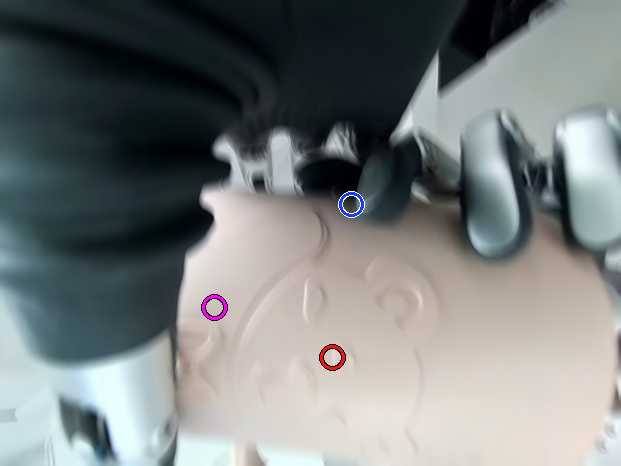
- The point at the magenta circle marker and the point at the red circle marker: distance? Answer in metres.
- 0.038 m
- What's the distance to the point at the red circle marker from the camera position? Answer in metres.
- 0.085 m
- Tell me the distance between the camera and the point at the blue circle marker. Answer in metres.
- 0.096 m
